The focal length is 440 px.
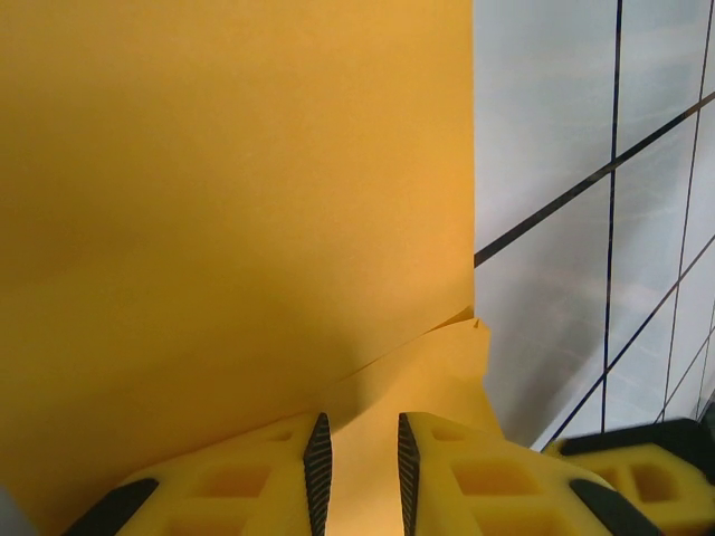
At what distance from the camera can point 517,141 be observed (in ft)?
0.39

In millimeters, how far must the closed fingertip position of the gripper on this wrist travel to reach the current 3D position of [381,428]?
13

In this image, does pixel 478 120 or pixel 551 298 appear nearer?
pixel 478 120

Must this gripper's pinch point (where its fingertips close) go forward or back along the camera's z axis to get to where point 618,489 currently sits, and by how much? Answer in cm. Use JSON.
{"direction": "forward", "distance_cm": 2.8}

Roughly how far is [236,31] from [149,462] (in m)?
0.07

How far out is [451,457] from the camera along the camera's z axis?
0.07 metres

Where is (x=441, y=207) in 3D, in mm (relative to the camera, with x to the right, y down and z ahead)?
(20, -15, 103)

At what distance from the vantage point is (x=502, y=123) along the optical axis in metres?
0.11

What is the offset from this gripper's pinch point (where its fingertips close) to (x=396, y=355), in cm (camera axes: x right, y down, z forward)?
(0.8, -1.4, 1.0)

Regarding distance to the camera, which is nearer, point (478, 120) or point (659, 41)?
point (478, 120)

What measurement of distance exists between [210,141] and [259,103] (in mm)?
10

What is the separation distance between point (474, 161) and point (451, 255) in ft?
0.08

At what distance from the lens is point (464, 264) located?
4.46 inches

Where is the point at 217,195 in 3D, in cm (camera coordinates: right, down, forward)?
(-2.1, -1.2, 6.9)

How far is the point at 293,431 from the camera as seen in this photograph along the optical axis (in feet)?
0.26

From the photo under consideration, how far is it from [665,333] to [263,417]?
27.3cm

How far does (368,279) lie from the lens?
0.304 ft

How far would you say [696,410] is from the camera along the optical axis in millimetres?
384

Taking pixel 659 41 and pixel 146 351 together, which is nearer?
pixel 146 351

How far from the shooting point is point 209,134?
0.07m

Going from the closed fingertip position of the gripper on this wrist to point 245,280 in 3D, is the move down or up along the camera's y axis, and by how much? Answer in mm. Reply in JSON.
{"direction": "up", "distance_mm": 32}

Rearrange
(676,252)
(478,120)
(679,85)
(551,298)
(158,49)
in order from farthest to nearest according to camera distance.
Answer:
(676,252)
(679,85)
(551,298)
(478,120)
(158,49)

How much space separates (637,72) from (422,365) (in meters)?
0.14

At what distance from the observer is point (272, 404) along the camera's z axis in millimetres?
83

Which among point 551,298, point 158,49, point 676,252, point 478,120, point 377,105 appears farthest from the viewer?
point 676,252

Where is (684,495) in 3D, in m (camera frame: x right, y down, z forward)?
(0.085, 0.058, 0.113)

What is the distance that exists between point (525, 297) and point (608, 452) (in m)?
0.05
